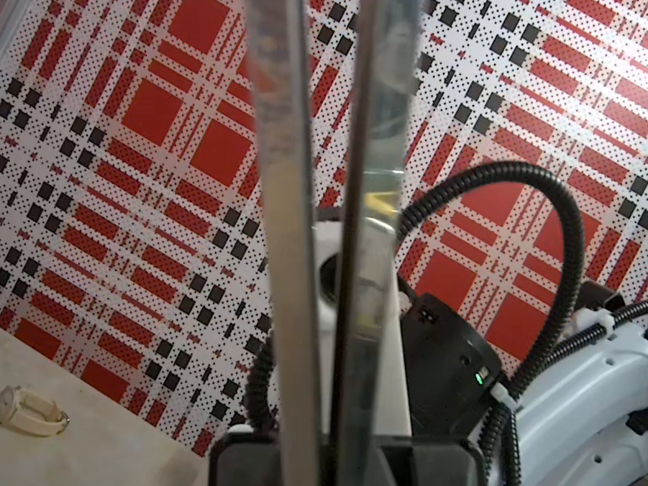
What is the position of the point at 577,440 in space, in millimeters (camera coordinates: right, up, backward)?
(176, -126, -348)

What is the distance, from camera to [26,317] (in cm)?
71.6

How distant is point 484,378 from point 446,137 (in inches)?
18.80

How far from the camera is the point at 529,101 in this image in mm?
666

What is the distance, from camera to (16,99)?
692mm

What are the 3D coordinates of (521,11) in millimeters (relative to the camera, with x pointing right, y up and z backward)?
(277, 303, -655)

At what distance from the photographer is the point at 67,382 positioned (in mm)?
628

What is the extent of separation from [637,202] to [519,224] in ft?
0.54

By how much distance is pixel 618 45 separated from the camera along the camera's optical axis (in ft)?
2.15

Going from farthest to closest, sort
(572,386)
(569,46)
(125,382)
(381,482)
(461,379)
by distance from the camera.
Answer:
(125,382) > (569,46) > (572,386) > (461,379) > (381,482)

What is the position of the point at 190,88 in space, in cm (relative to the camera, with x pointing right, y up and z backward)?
(-19.0, 20.8, -68.2)

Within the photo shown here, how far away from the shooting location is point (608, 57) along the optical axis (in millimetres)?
657

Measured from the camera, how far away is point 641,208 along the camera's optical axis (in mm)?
674

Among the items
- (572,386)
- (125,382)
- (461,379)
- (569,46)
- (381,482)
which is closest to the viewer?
(381,482)

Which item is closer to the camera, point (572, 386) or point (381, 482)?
point (381, 482)

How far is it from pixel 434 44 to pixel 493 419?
1.750ft

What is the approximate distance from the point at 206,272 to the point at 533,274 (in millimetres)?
461

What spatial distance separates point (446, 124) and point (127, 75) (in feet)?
1.51

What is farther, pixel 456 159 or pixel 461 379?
pixel 456 159

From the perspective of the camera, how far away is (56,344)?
71.8 centimetres

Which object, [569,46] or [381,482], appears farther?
[569,46]

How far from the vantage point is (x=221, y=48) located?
67.6 centimetres

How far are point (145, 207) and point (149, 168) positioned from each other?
5.3 cm
